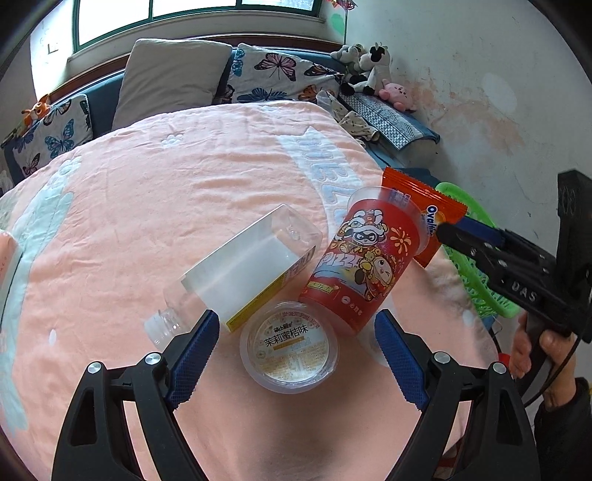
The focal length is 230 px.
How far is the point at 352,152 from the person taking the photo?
35.2cm

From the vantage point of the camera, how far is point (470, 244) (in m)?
0.135

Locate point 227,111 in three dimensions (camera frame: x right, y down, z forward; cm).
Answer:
(-13.8, -28.6, 38.8)

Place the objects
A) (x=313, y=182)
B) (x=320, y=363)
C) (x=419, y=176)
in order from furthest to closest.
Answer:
(x=419, y=176) > (x=313, y=182) > (x=320, y=363)

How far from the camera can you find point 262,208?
0.256 metres

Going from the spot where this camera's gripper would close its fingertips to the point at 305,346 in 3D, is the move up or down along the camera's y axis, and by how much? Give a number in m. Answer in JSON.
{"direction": "down", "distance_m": 0.035}

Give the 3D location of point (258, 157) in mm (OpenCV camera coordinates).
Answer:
(-54, -136, 308)

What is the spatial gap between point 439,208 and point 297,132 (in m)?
0.297

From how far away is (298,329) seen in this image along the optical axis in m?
0.162

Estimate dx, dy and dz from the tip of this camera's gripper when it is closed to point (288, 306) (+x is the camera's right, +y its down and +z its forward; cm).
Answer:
(-0.5, 0.5, 3.4)

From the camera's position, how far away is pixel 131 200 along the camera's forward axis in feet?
0.768

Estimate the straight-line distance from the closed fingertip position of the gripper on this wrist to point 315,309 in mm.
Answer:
37

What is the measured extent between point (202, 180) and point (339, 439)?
12.57 inches

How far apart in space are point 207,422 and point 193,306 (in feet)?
0.337

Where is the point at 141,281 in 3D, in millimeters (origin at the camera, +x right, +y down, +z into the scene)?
(-150, 29, 185)

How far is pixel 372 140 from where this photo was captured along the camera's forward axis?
0.976 meters

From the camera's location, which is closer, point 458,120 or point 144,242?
point 144,242

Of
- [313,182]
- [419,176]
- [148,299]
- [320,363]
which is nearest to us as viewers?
[320,363]

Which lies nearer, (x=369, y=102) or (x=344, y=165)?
(x=344, y=165)

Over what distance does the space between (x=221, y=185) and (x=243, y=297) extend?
15.0cm

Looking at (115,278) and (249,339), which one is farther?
(115,278)

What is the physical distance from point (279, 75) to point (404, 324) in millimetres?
1136

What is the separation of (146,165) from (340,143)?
0.323 m

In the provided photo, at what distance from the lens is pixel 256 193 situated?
0.268 meters

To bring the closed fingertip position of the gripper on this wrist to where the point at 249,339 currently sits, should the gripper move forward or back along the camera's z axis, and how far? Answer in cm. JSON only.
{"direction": "forward", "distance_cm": 2.3}

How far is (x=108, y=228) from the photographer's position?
20.9cm

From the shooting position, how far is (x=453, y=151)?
816mm
